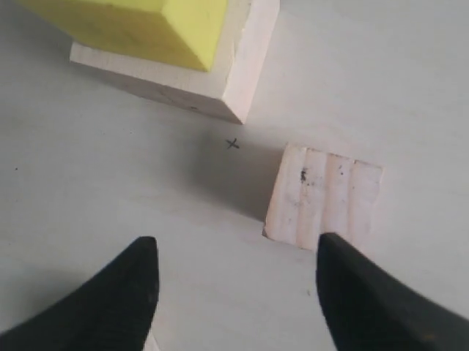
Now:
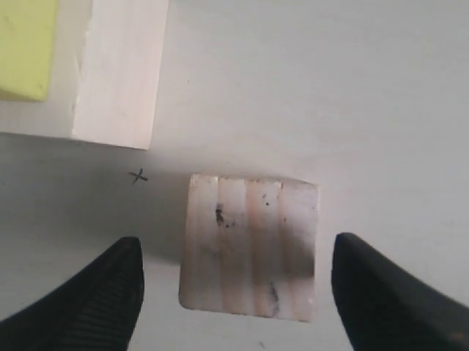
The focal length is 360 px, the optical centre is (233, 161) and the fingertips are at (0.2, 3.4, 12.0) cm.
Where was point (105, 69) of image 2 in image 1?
[243, 57]
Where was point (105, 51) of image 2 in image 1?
[247, 44]
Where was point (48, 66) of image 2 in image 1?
[215, 49]
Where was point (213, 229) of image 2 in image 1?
[297, 184]
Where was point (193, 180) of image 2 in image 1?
[288, 146]
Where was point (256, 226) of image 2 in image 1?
[330, 188]
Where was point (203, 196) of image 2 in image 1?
[293, 159]
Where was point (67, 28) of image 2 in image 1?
[231, 24]
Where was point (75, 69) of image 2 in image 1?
[232, 54]
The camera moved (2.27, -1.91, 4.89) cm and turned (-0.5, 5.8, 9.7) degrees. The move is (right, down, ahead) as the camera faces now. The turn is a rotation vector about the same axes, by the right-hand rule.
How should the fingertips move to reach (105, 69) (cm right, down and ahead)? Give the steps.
Same point in image 1: (243, 57)
Lens distortion: small
With the camera's turn undone = (243, 57) rotated by (0.5, -5.8, -9.7) degrees = (189, 56)
Disparity in x = 189 - 105 = 84 px
Pixels from centre = 189 - 233 = -44 px
Depth = (focal length * move right - pixels from centre * move ahead) / disparity = (360 * 2.27 - (-44) * 4.89) / 84 = (817.2 - (-215.16)) / 84 = 1032.36 / 84 = 12.3 cm
Right of the camera = (x - centre x) * depth / focal length = (105 - 233) * 12.3 / 360 = -4.4 cm
Down from the camera = (y - centre y) * depth / focal length = (69 - 161) * 12.3 / 360 = -3.1 cm
From the fingertips = (right, down, depth) - fingertips = (-4.4, -3.1, 12.3) - (0.2, 3.4, 12.0) = (-4.6, -6.5, 0.3) cm
Between the fingers? no
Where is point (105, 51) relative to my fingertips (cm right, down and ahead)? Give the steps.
Same point in image 1: (247, 44)
Lens distortion: small
With the camera's turn undone = (247, 44) rotated by (0.5, -5.8, -9.7) degrees = (190, 42)
Disparity in x = 190 - 105 = 85 px
Pixels from centre = 190 - 233 = -43 px
Depth = (focal length * move right - pixels from centre * move ahead) / disparity = (360 * 2.27 - (-43) * 4.89) / 85 = (817.2 - (-210.27)) / 85 = 1027.47 / 85 = 12.1 cm
Right of the camera = (x - centre x) * depth / focal length = (105 - 233) * 12.1 / 360 = -4.3 cm
Down from the camera = (y - centre y) * depth / focal length = (51 - 161) * 12.1 / 360 = -3.7 cm
From the fingertips = (right, down, depth) - fingertips = (-4.3, -3.7, 12.1) - (0.2, 3.4, 12.0) = (-4.5, -7.1, 0.1) cm
Between the fingers? no
